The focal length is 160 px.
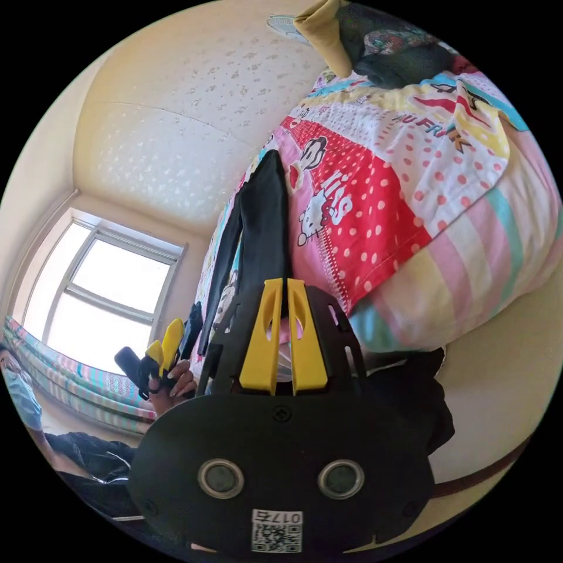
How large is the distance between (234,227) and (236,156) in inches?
51.82

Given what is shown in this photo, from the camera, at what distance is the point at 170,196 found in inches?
62.71

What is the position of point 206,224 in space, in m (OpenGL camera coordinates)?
(-1.034, 0.853, -2.041)

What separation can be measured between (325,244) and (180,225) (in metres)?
2.43

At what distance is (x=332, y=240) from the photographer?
20.9cm

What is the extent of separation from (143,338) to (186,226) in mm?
1551

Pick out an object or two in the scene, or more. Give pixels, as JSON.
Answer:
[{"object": "window", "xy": [99, 299]}]

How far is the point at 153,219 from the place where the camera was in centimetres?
175.1

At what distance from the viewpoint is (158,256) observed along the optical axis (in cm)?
183.3

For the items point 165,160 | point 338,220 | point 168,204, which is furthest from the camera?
point 168,204

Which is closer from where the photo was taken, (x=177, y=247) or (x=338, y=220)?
(x=338, y=220)

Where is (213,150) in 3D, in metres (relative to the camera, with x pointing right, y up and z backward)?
(-0.688, 1.393, -1.254)

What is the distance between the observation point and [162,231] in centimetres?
179.4

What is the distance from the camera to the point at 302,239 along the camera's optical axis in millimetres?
269

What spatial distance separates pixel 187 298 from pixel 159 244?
0.89 m

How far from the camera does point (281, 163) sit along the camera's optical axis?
569 millimetres

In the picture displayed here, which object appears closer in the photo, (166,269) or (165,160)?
(165,160)

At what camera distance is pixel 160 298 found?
1.58 m
